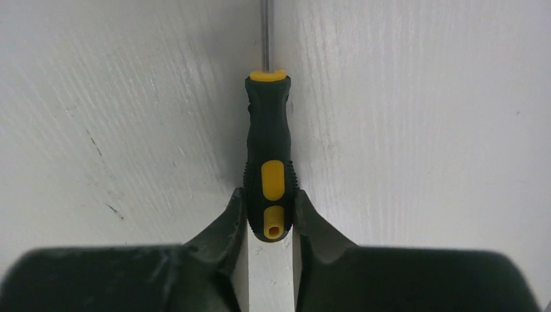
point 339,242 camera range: 3 inches.
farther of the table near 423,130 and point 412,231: Point 412,231.
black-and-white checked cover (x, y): Black-and-white checked cover not found.
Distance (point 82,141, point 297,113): 4 inches.
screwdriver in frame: Yes.
